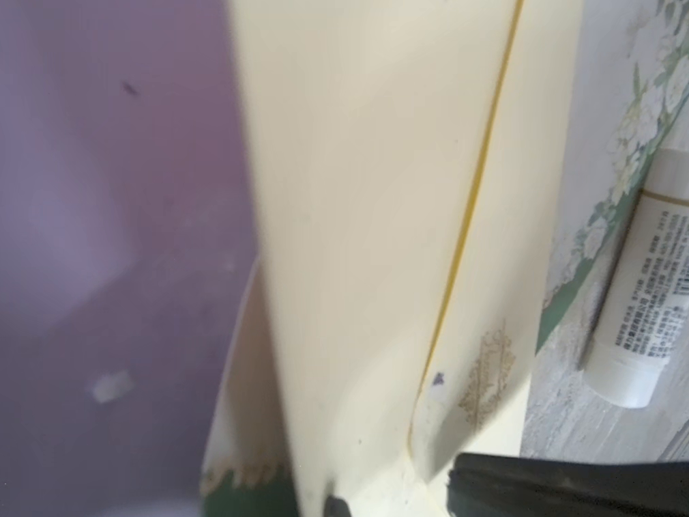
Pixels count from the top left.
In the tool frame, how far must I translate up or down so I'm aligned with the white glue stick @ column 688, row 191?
Up by 3.2 cm.
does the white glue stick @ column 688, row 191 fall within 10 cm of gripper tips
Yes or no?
No.
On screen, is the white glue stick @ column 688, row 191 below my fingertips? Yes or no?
No.
